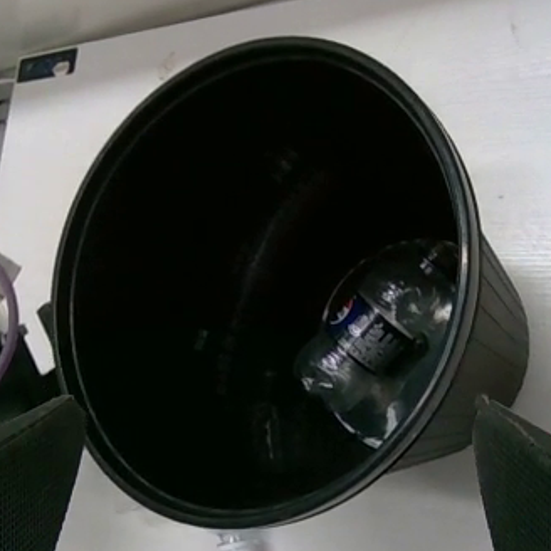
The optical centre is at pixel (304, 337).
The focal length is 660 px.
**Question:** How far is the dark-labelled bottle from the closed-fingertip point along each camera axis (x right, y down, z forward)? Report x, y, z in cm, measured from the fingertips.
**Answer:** 6.4, -1.6, 35.4

